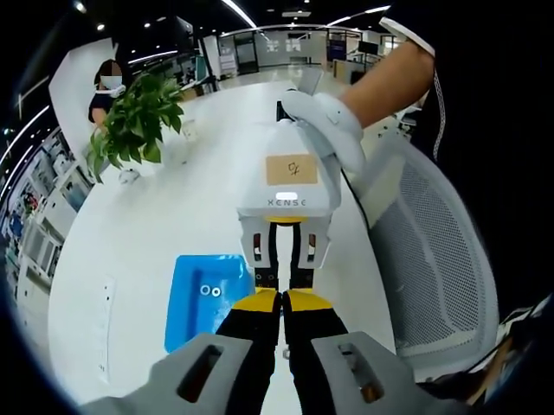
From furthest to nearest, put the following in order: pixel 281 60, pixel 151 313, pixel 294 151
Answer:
pixel 281 60
pixel 151 313
pixel 294 151

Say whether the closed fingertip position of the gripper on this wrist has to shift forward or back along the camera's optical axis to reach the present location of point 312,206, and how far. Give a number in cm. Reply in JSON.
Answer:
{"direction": "back", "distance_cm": 2.2}

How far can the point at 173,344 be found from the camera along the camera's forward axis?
178 mm

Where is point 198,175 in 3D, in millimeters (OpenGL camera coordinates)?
(-240, 95, -487)

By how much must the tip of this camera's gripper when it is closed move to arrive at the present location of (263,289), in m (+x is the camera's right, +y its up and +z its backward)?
(-0.021, -0.020, -0.051)

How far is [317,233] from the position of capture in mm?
161

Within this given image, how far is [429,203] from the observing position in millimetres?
231

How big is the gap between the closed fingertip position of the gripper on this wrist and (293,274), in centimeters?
5.4

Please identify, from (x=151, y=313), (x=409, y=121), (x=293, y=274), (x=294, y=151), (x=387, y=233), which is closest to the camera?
(x=294, y=151)

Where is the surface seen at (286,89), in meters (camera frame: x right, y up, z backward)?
(0.032, 0.820, -1.065)

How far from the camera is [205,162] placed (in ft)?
1.737

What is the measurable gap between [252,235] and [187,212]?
30.9 cm

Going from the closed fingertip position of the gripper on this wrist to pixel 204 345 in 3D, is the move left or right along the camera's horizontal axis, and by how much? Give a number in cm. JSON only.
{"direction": "left", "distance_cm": 3.2}

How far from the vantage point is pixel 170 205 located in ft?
1.378

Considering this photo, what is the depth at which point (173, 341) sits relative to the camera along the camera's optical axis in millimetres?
183

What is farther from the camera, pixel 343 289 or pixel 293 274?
pixel 343 289

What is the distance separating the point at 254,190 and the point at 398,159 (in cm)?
32.6

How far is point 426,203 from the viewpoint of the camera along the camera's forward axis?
0.239 meters

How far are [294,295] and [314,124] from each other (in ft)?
0.325

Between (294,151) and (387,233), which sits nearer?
(294,151)

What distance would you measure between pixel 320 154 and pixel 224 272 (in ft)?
0.876

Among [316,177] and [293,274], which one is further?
[293,274]

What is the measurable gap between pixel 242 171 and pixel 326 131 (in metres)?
0.412

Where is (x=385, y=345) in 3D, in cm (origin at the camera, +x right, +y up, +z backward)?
(16.0, -21.0, -18.7)

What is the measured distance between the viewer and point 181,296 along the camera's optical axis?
0.239m

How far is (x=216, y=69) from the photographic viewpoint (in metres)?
4.660

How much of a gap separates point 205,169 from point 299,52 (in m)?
6.278
